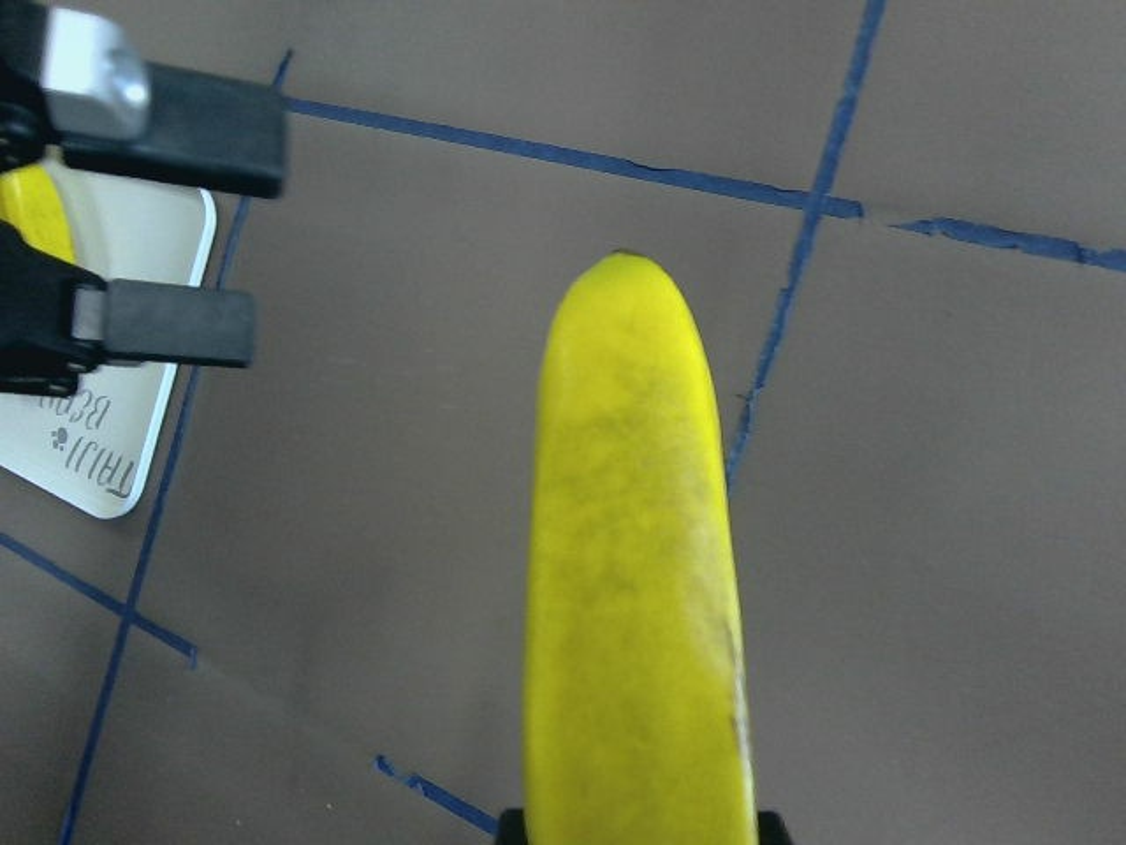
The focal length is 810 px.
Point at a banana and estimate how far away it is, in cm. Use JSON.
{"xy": [636, 703], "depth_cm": 11.6}
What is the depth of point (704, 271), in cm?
45.8
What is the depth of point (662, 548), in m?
0.123
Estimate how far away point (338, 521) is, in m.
0.546
